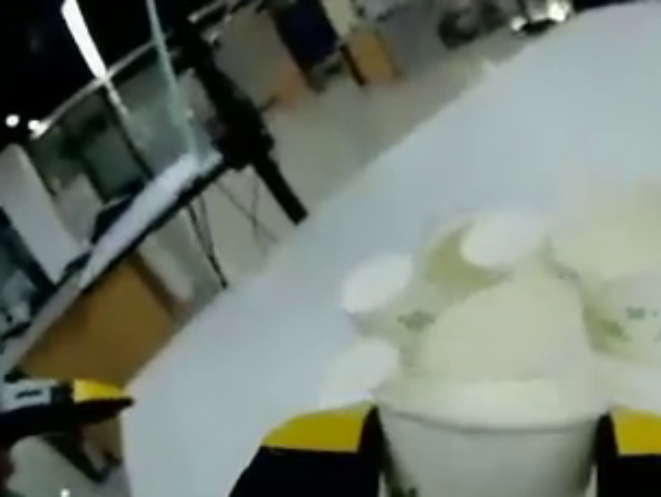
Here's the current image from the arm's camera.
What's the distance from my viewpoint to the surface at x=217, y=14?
520.8 cm, roughly.
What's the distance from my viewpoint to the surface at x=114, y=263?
58.1 cm, roughly.
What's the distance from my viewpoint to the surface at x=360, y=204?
61.6 cm, roughly.
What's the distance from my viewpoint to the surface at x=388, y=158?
69.7 cm, roughly.
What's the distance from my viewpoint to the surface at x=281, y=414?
36.3 cm, roughly.
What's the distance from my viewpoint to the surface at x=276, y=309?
51.2 cm, roughly.
